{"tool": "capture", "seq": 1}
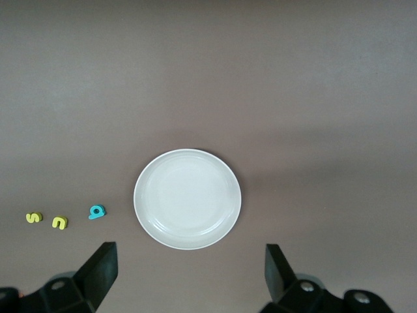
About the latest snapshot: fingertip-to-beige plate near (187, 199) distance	0.327 meters
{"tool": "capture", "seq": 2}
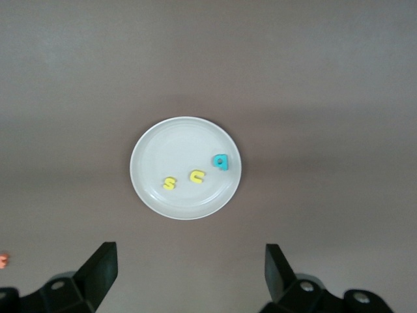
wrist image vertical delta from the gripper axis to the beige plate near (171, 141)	Up 0.054 meters
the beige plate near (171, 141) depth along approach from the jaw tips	0.302 meters
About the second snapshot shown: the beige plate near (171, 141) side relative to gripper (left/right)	Left
